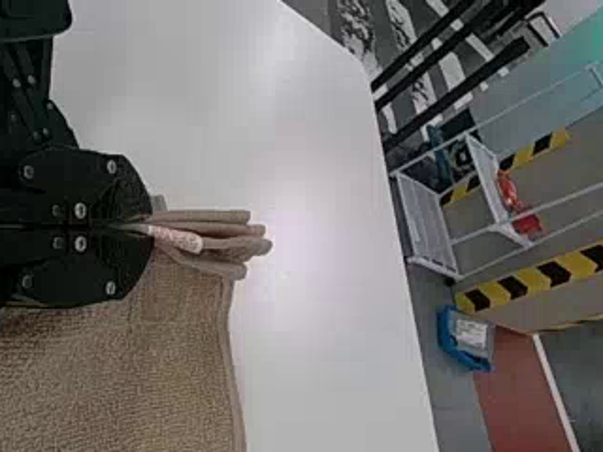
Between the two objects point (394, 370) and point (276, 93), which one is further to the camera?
point (276, 93)

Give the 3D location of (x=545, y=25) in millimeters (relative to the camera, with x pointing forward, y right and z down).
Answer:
(8008, 4734, -3905)

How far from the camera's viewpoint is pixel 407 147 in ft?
8.606

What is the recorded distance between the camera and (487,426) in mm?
1882

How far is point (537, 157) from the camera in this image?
2094 mm

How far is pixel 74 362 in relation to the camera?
231mm

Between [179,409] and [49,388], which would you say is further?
[179,409]

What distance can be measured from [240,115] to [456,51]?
5422 mm

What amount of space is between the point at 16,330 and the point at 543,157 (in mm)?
2338

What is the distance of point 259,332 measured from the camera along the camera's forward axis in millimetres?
335

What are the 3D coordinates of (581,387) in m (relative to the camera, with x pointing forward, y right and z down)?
(2.797, 1.884, 1.086)

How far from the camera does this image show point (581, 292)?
2000 mm

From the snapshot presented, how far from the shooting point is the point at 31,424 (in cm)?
20.8

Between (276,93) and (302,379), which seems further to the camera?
(276,93)

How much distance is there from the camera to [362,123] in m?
0.605

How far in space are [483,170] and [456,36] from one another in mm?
727

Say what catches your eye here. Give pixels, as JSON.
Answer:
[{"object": "pale label", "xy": [174, 236]}]

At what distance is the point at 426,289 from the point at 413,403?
1746 mm
